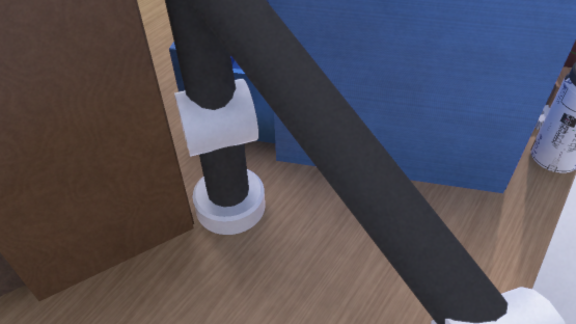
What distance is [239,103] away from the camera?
1.651ft

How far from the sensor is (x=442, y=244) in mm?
361

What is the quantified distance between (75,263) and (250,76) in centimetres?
30.9

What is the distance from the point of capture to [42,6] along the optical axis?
14.33 inches

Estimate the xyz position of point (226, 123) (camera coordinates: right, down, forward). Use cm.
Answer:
(-6.2, -3.9, 50.1)

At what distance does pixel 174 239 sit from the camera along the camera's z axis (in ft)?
2.01

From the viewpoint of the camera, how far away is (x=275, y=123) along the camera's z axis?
25.53 inches

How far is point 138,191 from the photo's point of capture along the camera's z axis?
0.53 metres

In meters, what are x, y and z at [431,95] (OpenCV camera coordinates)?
(0.162, -0.076, 0.565)

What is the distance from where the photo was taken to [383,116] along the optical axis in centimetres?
60.3

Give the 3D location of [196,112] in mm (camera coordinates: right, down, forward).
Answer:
(-91, -49, 494)

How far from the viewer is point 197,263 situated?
59.0cm

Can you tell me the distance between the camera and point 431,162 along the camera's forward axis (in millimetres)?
641
